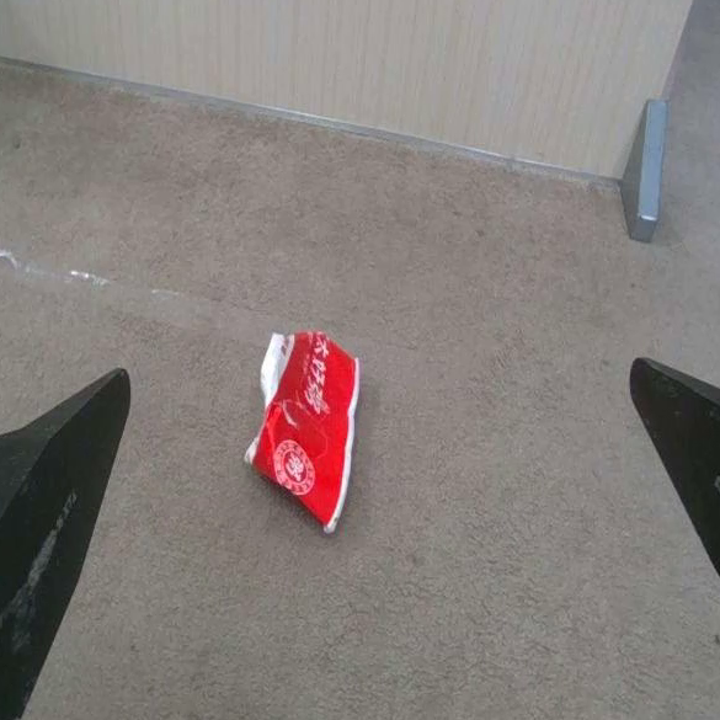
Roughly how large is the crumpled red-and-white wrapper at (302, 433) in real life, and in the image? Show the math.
Real size: about 15.1 cm
Endpoints: (292, 496), (320, 332)
Size in pixels = sqrt((320 - 292)^2 + (496 - 332)^2) = 166 px
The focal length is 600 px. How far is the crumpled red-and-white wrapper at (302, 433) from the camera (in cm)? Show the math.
Depth = focal length * real size / size in pixels = 600 * 15.1 / 166 = 54.6 cm
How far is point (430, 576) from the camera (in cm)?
50.2
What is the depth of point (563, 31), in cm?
87.9
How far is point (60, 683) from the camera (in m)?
0.407
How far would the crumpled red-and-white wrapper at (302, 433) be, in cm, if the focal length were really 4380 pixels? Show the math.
Depth = focal length * real size / size in pixels = 4380 * 15.1 / 166 = 398.4 cm
